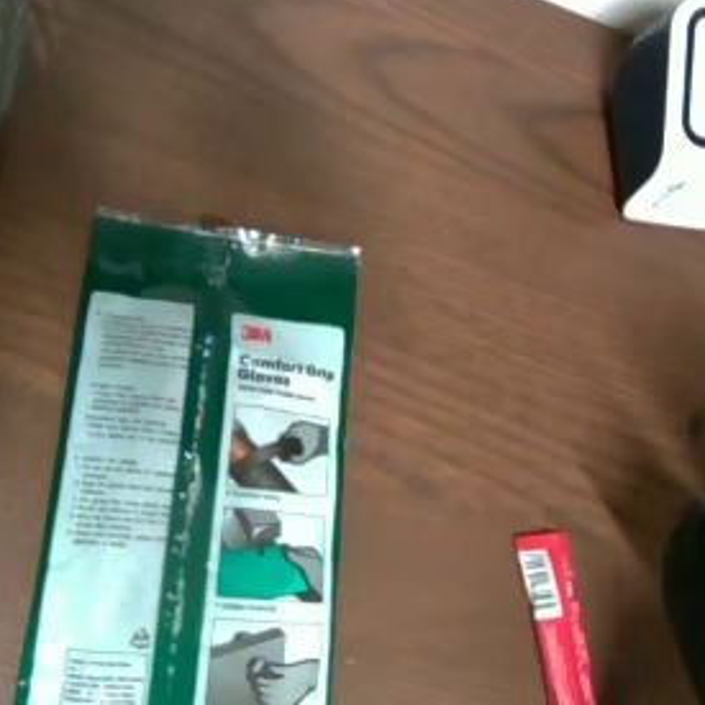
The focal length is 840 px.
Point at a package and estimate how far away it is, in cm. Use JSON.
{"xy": [183, 611], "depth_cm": 37.7}
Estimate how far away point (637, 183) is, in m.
0.511
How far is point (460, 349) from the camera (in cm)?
46.7
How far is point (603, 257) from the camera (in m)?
0.518
